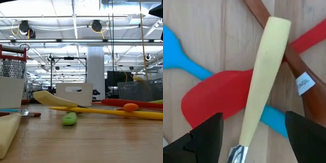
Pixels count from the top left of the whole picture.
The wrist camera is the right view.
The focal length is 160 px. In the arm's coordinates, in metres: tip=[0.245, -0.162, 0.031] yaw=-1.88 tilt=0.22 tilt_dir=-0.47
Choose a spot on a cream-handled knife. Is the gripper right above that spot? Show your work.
Cream-handled knife: pixel (262, 80)
Where the gripper would land: (252, 115)
Gap right in the picture ≈ 0.007 m
Gap up in the picture ≈ 0.025 m
Picture right, in the arm's axes = (cos(yaw), sin(yaw)) = (cos(-1.88), sin(-1.88)) = (-0.304, -0.953)
Picture up, in the arm's axes = (-sin(yaw), cos(yaw)) = (0.953, -0.304)
Move = gap right × picture right + gap up × picture up = 0.007 × (-0.304, -0.953) + 0.025 × (0.953, -0.304) = (0.022, -0.014) m
Target = tip + move = (0.245, -0.162) + (0.022, -0.014) = (0.267, -0.176) m
Length of the move = √(0.022² + (-0.014)²) = 0.026 m
Lined up (within 0.02 m)? 0.026 ≥ 0.02, so no
